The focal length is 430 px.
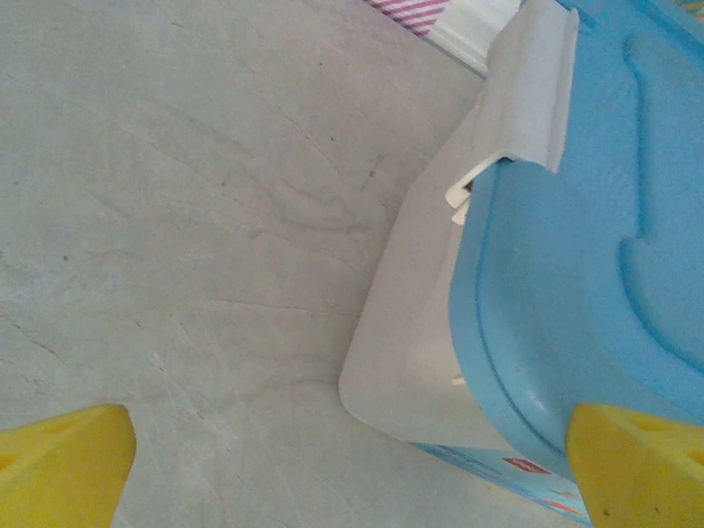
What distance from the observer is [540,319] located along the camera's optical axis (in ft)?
0.34

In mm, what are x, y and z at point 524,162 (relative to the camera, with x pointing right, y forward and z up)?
(52, 125, 30)

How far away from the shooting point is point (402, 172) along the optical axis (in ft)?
1.15

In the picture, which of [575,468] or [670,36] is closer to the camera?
[575,468]

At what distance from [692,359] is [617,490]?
0.217ft

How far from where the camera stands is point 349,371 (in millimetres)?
248

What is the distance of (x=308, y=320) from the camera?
0.896ft

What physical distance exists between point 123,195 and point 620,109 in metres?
0.26

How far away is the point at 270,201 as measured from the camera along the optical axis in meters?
0.29

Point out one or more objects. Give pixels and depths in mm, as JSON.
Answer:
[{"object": "white latch", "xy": [532, 92], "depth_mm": 141}]

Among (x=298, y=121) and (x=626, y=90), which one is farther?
(x=298, y=121)

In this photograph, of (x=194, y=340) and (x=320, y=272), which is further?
(x=320, y=272)

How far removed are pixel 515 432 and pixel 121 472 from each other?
0.09m

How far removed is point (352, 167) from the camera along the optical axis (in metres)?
0.33

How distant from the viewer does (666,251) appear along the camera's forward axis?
0.14 meters

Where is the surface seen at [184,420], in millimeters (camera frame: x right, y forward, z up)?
(-85, 225, -81)

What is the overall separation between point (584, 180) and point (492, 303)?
60 mm

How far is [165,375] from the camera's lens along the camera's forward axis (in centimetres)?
23.0
